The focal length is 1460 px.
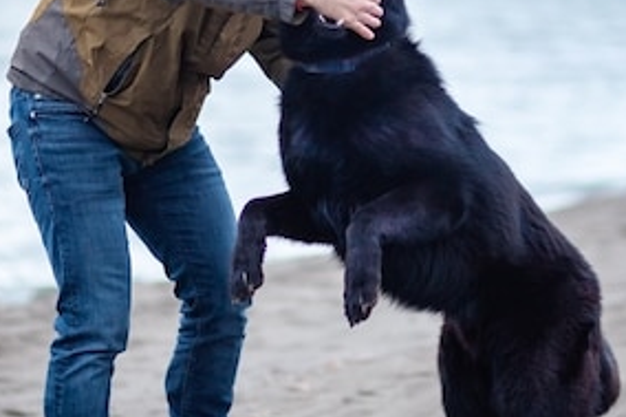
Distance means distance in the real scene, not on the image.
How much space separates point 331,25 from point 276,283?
570cm

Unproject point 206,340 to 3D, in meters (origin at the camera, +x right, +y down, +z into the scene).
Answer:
(-0.32, 0.40, 4.41)

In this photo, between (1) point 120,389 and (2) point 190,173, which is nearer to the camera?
(2) point 190,173

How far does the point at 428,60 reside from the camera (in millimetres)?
4071

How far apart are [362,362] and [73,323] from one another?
340cm

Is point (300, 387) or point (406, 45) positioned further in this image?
point (300, 387)

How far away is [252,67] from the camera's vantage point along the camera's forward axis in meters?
36.6

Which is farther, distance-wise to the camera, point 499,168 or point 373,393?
point 373,393

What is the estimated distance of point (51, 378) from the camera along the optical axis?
4039 millimetres

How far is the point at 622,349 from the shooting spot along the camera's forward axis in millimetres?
7164

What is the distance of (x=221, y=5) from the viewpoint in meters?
3.46

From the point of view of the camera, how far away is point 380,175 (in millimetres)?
3883

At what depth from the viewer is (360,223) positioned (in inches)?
147

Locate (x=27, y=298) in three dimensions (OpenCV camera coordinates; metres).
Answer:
(-1.81, 0.57, 9.33)

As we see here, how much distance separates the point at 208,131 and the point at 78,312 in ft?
47.9

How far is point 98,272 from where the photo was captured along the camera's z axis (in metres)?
3.95

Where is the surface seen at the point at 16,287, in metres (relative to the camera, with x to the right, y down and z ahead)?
(-1.96, 0.52, 9.72)

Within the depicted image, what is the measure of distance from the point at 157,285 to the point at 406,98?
584 centimetres

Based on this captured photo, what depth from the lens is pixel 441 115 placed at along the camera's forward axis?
12.9 feet

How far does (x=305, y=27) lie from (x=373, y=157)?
16.5 inches

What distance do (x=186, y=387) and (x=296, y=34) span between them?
3.80ft
